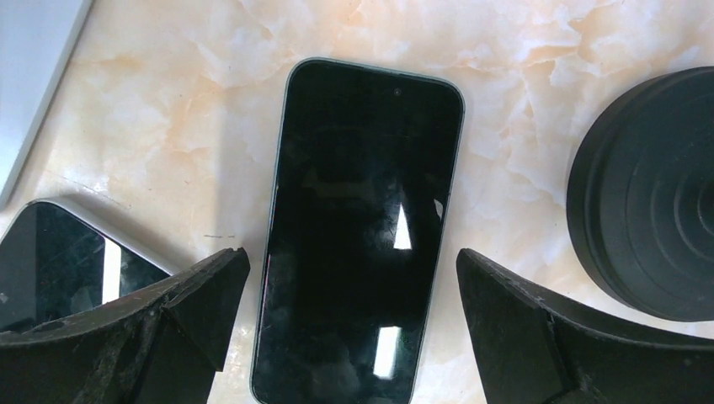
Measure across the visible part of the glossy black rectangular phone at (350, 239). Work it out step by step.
Physical size ≈ 7.1 cm
Edges: (269, 227), (439, 252)
Size in the image = sqrt((439 - 269)^2 + (252 - 227)^2) = 172 px
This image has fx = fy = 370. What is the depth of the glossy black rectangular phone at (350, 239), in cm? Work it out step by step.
Depth = focal length * physical size / size in the image = 370 * 7.1 / 172 = 15.3 cm
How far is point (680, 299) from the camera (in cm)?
15.6
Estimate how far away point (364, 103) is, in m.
0.144
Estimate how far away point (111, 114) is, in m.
0.145
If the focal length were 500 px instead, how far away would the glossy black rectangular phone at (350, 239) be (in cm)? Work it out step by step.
Depth = focal length * physical size / size in the image = 500 * 7.1 / 172 = 20.6 cm
